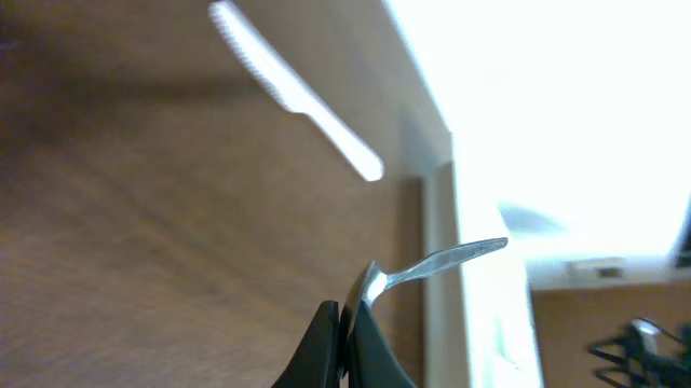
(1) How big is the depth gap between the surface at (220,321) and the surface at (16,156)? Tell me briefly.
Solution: 4.6 centimetres.
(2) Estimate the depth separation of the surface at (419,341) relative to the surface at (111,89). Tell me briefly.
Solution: 18.5 centimetres more distance.
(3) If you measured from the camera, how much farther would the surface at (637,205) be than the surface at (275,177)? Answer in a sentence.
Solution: The gap is 56.5 centimetres.
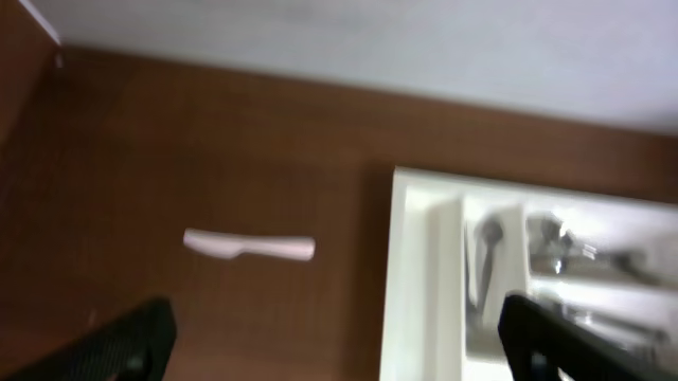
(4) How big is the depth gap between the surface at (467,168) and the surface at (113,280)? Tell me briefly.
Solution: 8.3 centimetres.
